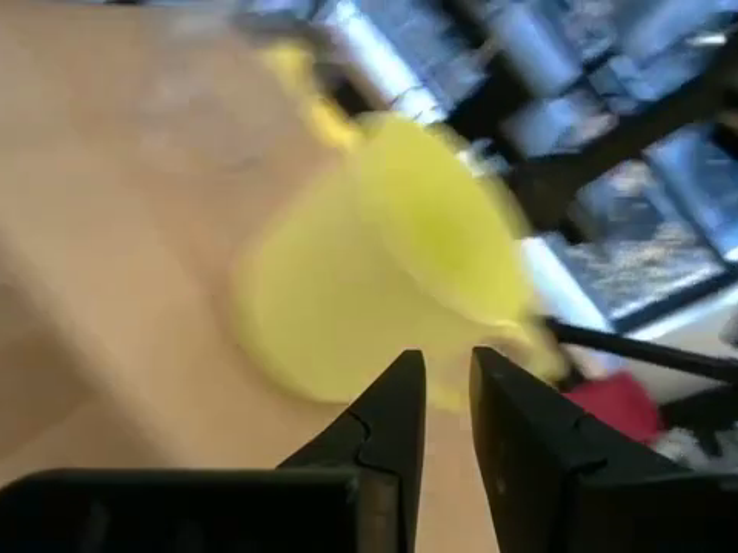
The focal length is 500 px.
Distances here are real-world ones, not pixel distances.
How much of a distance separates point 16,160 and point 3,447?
158mm

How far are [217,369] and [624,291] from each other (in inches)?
121.20

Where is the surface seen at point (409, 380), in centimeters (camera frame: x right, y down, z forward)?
(0.7, 1.7, 8.3)

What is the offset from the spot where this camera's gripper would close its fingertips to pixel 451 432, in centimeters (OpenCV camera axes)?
(2.8, 6.2, 15.0)

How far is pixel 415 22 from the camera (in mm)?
898

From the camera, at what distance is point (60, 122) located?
0.187m

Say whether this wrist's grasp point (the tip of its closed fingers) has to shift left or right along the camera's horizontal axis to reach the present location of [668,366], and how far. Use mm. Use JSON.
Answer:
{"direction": "right", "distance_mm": 368}

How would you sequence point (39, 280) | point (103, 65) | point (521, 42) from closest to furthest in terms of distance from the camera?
point (39, 280), point (103, 65), point (521, 42)

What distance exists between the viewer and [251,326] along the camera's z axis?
0.644 feet

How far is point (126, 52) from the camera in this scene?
0.225 meters

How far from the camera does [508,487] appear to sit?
0.235ft

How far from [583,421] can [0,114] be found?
7.91 inches

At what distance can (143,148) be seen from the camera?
8.14 inches

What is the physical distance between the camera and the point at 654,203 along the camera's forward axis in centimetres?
278.8

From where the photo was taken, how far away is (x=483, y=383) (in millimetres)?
82

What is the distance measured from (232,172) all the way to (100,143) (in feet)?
0.188

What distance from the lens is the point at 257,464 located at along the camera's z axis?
0.176m

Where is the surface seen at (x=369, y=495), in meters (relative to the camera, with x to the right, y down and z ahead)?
(0.000, 0.017, 0.039)

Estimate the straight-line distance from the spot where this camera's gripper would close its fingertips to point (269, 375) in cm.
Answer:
10.5

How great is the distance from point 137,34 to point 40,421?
0.200 m

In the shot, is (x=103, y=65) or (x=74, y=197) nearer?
(x=74, y=197)

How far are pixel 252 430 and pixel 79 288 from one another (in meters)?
0.075

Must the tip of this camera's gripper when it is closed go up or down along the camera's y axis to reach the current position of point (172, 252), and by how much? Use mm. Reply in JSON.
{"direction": "up", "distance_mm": 29}

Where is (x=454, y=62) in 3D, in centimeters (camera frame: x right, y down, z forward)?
(15.2, -38.1, 88.1)

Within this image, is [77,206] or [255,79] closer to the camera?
[77,206]

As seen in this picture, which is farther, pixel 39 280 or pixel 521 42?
pixel 521 42

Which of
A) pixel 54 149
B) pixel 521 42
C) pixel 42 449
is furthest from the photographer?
pixel 521 42
